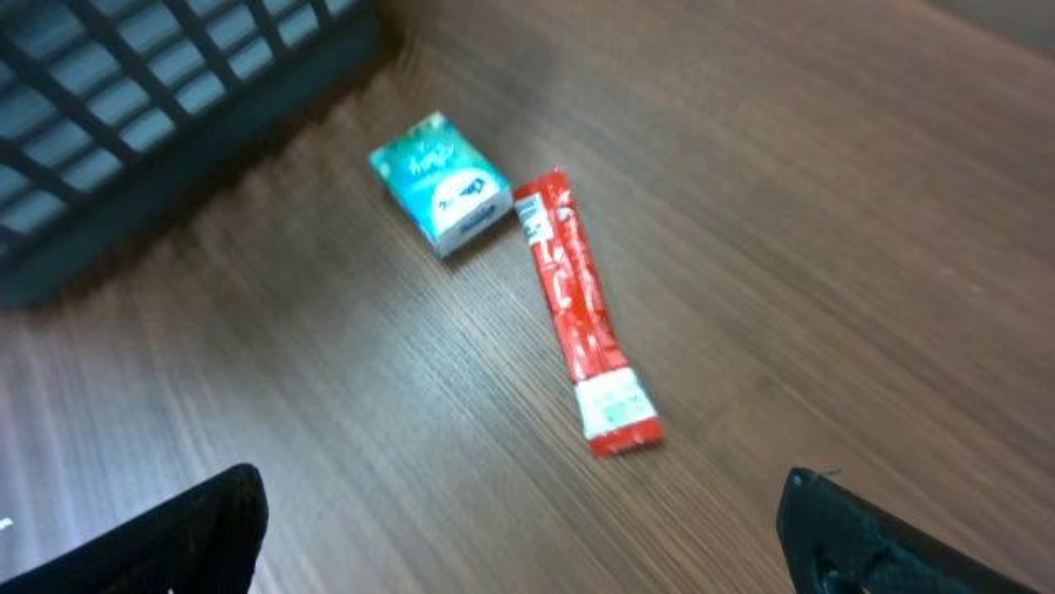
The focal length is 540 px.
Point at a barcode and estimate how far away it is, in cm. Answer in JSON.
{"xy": [533, 216], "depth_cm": 29.9}
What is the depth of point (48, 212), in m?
0.286
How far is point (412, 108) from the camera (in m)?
0.358
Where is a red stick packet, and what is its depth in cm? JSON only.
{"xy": [620, 421], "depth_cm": 24.4}
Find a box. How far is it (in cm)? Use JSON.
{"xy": [449, 187], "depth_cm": 28.8}
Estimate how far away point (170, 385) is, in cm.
28.5
